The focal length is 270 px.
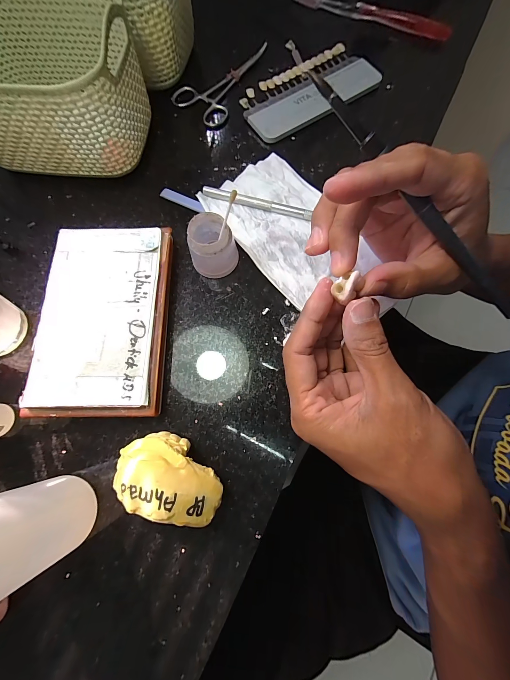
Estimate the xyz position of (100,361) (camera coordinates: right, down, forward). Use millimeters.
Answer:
(-112, 16, 195)

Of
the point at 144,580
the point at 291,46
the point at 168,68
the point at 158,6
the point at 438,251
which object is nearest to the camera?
the point at 438,251

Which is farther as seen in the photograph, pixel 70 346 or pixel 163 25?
pixel 163 25

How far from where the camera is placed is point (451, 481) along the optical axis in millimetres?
122

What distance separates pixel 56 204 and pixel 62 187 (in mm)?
19

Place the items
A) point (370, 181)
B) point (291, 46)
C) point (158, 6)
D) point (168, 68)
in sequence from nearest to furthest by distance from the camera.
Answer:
point (370, 181) → point (158, 6) → point (168, 68) → point (291, 46)

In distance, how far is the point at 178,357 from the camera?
0.216 metres

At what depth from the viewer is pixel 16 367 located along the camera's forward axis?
0.218 meters

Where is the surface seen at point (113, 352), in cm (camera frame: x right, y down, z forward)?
(-10.3, 0.9, 19.7)

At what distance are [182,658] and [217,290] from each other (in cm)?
24.6

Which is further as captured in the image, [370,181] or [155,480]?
[155,480]

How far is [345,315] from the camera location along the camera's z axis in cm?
14.7

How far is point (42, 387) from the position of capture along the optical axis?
0.190 metres

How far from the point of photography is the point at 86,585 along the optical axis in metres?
0.175

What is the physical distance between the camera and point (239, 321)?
22.4 centimetres

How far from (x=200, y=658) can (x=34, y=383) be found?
205mm

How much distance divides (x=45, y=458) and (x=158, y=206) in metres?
0.229

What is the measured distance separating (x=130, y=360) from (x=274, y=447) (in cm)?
12.1

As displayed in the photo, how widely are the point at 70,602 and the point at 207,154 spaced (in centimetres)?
37.4

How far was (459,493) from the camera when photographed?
12.1 centimetres

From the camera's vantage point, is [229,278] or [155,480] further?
[229,278]

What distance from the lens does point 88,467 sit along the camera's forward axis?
195mm

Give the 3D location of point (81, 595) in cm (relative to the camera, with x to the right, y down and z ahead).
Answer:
(-11.1, 16.4, 17.3)
